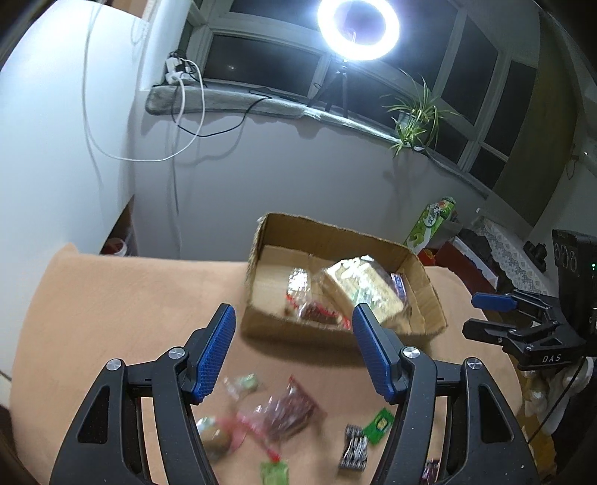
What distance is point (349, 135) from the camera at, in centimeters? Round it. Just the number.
62
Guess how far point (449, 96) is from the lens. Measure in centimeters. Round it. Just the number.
120
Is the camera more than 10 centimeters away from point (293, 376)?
Yes
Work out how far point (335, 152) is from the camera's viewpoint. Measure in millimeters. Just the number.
650
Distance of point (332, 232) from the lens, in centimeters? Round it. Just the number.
34
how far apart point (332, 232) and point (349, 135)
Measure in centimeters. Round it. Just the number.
43
